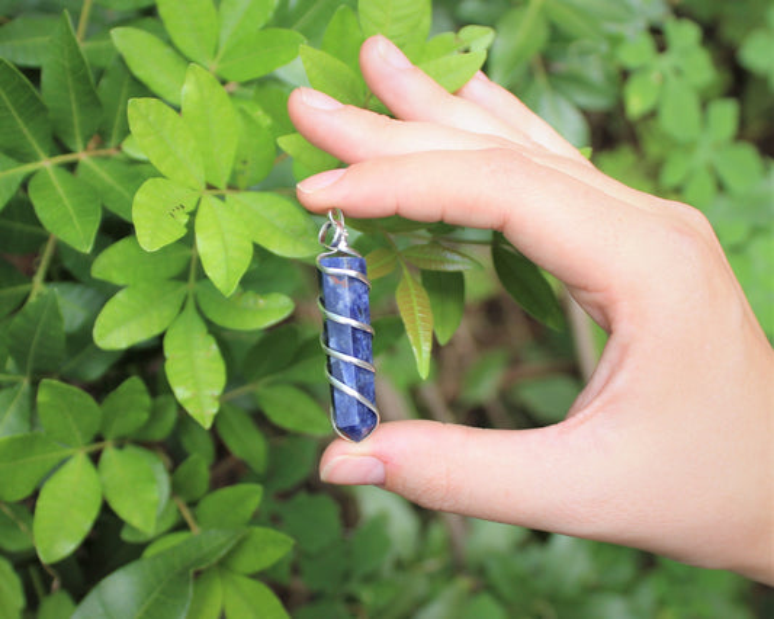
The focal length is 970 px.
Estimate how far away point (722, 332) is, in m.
0.258
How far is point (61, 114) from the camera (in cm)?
26.0
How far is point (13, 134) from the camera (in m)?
0.251
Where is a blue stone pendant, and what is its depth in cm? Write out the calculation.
Position in the image: (346, 332)
Endpoints: (337, 209), (357, 439)
Apparent size = √((357 - 337)² + (439 - 209)²) = 231 px
True size ≈ 5.9 cm
Depth = focal length × true size / apparent size = 970 × 5.9 / 231 = 24.8 cm
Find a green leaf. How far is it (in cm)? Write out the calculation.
Position in the image: (70, 89)
Endpoints: (63, 13), (80, 150)
Apparent size = √((80 - 63)² + (150 - 13)²) = 138 px
True size ≈ 3.6 cm
Depth = focal length × true size / apparent size = 970 × 3.6 / 138 = 25.3 cm
